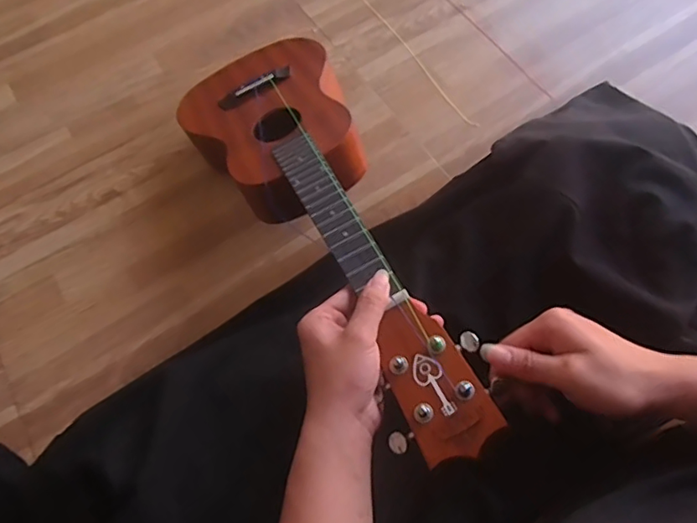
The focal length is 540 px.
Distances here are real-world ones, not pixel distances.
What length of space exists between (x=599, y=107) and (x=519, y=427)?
432mm

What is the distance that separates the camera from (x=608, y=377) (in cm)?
35.8

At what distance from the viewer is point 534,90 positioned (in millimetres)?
776

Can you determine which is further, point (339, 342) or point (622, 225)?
point (622, 225)

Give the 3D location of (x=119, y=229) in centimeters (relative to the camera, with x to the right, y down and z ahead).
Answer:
(-30.1, -4.2, 72.0)

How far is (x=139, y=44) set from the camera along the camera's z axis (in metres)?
0.860

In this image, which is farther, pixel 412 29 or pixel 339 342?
pixel 412 29

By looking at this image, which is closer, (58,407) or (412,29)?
(58,407)

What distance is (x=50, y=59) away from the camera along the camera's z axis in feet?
2.771

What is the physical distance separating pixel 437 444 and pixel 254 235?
0.404m

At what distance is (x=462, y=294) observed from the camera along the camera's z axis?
0.481 meters

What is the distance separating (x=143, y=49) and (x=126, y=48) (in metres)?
0.025

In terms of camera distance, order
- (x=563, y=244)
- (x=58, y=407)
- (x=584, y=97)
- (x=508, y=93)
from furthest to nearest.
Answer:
(x=508, y=93) → (x=584, y=97) → (x=58, y=407) → (x=563, y=244)

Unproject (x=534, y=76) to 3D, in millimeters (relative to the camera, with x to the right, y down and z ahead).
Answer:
(270, -269, 785)

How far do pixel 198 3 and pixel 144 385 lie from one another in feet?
2.224

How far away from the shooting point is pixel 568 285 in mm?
450

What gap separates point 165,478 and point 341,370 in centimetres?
15.3

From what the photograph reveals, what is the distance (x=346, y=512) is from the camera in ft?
1.191

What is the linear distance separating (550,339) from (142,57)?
29.62 inches

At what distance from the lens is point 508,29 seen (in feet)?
2.695

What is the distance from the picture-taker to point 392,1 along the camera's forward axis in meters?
0.863

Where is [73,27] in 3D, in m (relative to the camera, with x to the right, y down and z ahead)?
(-0.435, -0.370, 0.868)

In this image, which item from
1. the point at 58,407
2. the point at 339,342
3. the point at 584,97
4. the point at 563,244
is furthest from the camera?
the point at 584,97
